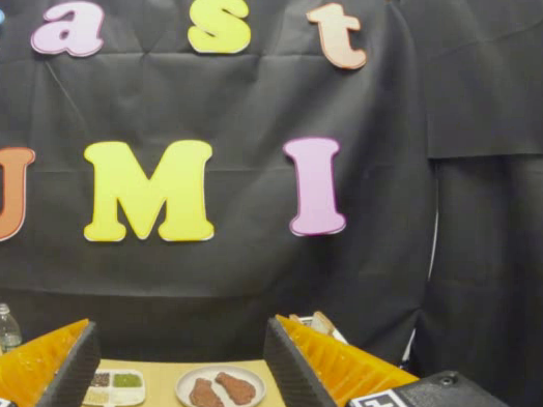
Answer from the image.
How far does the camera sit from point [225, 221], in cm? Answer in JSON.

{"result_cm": 90.4}

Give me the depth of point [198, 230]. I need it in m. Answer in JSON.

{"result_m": 0.883}

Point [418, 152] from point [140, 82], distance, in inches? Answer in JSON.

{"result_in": 37.2}

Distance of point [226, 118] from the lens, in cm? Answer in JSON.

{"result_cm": 93.0}

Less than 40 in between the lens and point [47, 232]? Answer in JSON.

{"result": true}

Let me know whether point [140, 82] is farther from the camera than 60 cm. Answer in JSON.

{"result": true}

